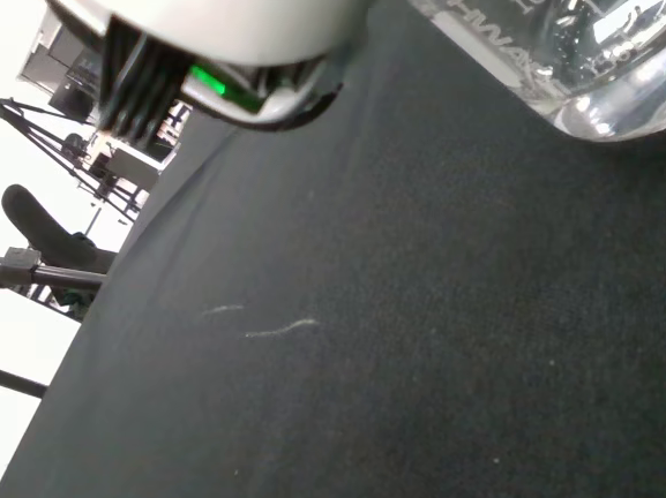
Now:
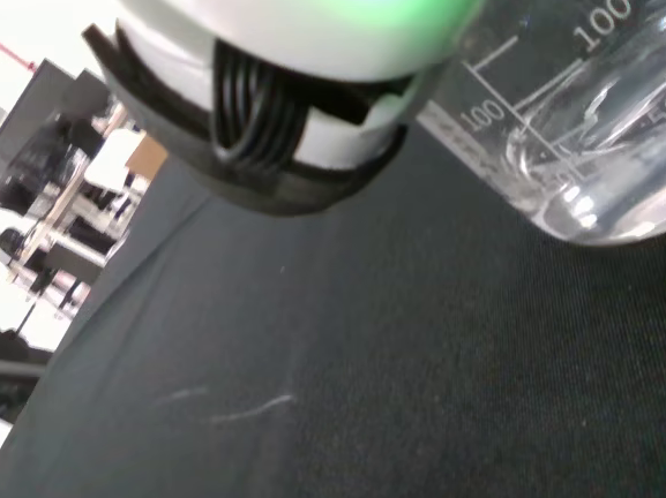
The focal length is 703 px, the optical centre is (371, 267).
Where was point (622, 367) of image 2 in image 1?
[592, 312]
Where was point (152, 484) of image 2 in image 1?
[194, 391]
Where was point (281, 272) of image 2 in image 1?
[310, 197]
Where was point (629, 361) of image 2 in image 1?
[598, 307]
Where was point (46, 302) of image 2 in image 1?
[111, 207]
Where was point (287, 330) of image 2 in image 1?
[313, 255]
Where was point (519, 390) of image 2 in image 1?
[503, 328]
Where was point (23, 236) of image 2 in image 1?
[85, 143]
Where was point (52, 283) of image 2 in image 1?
[115, 189]
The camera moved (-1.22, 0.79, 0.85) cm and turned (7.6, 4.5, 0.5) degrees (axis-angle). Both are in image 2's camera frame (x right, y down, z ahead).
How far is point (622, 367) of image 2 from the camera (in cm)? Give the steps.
Same point in image 1: (592, 312)
Lens distortion: small
Corrected for the turn = (592, 312) rotated by (-7.6, -4.5, -0.5) degrees = (537, 403)
Disparity in x = 537 − 622 = -85 px
Pixels from centre = 537 − 371 = 166 px
Depth = (focal length × move right − pixels from centre × move ahead) / disparity = (703 × (-1.22) − 166 × 0.85) / (-85) = (-857.66 − 141.1) / (-85) = -998.76 / (-85) = 11.8 cm
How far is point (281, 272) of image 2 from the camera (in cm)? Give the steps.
Same point in image 1: (310, 197)
Lens distortion: small
Corrected for the turn = (310, 197) rotated by (-7.6, -4.5, -0.5) degrees = (254, 291)
Disparity in x = 254 − 281 = -27 px
Pixels from centre = 254 − 371 = -117 px
Depth = (focal length × move right − pixels from centre × move ahead) / disparity = (703 × (-1.22) − (-117) × 0.85) / (-27) = (-857.66 − (-99.45)) / (-27) = -758.21 / (-27) = 28.1 cm
